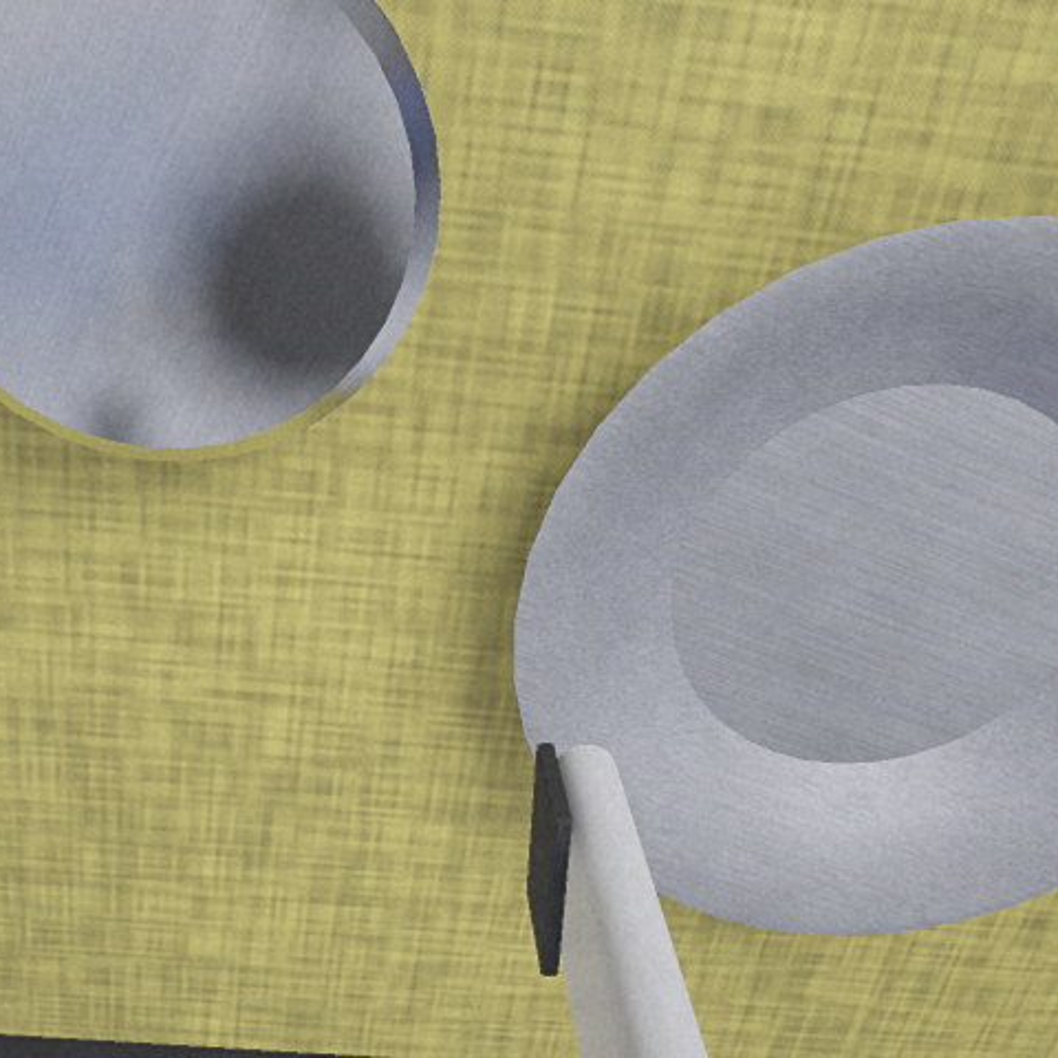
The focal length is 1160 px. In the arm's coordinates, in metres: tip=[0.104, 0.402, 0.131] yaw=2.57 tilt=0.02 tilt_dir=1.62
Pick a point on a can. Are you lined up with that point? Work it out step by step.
Can: at (157, 208)
Going straight down, the gripper lands at: (283, 493)
Offset right in the image ≈ -0.015 m
Offset up in the image ≈ 0.063 m
Image right, in the arm's axes = (cos(yaw), sin(yaw)) = (cos(2.57), sin(2.57)) = (-0.841, 0.541)
Image up, in the arm's axes = (-sin(yaw), cos(yaw)) = (-0.541, -0.841)
Move = offset right × image right + offset up × image up = -0.015 × (-0.841, 0.541) + 0.063 × (-0.541, -0.841) = (-0.021, -0.061) m
New position = tip + move = (0.104, 0.402) + (-0.021, -0.061) = (0.083, 0.341) m
Length of the move = √((-0.021)² + (-0.061)²) = 0.065 m
Lined up (within 0.02 m)? 0.065 ≥ 0.02, so no
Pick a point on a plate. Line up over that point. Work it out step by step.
Plate: at (838, 589)
Going straight down, the gripper lands at: (283, 493)
Offset right in the image ≈ 0.112 m
Offset up in the image ≈ -0.021 m
Image right, in the arm's axes = (cos(yaw), sin(yaw)) = (cos(2.57), sin(2.57)) = (-0.841, 0.541)
Image up, in the arm's axes = (-sin(yaw), cos(yaw)) = (-0.541, -0.841)
Move = offset right × image right + offset up × image up = 0.112 × (-0.841, 0.541) + (-0.021) × (-0.541, -0.841) = (-0.083, 0.078) m
New position = tip + move = (0.104, 0.402) + (-0.083, 0.078) = (0.021, 0.480) m
Length of the move = √((-0.083)² + 0.078²) = 0.114 m
Lined up before the move (within 0.02 m)? 0.114 ≥ 0.02, so no
